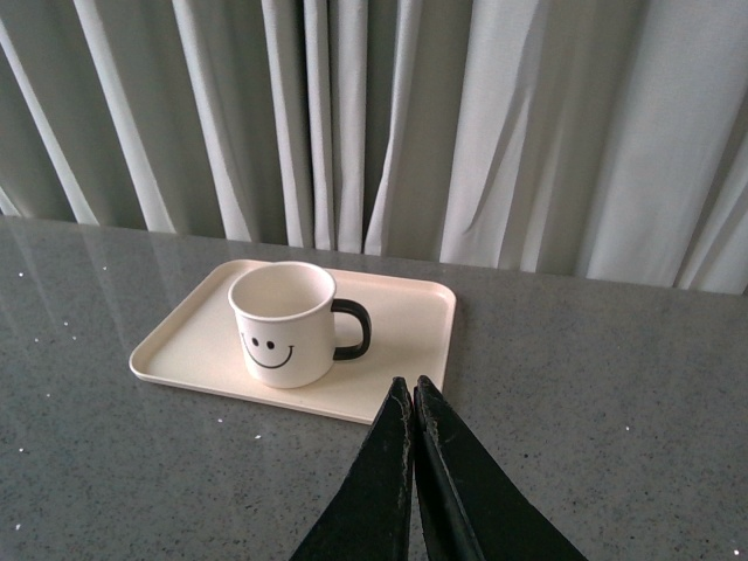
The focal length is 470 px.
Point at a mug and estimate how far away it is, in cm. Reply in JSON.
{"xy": [284, 303], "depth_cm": 47.0}
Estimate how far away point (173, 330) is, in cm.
51.4
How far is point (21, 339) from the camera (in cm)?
50.6
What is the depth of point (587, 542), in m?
0.315
